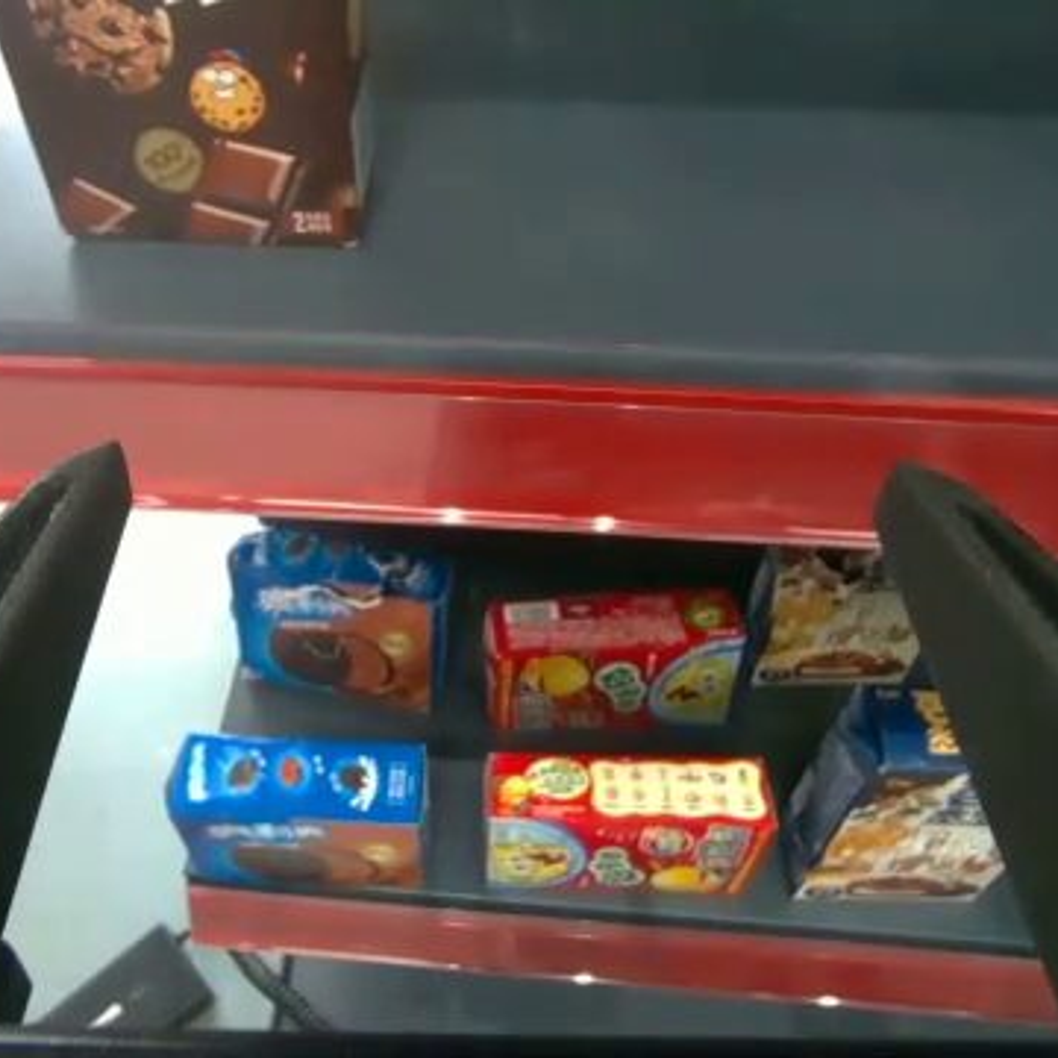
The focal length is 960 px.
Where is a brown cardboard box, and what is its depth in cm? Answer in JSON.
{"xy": [186, 92], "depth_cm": 24.4}
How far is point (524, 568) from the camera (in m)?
0.614
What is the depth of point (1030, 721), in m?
0.093
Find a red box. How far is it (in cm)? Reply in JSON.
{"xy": [656, 824], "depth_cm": 49.1}
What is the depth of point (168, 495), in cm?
26.5
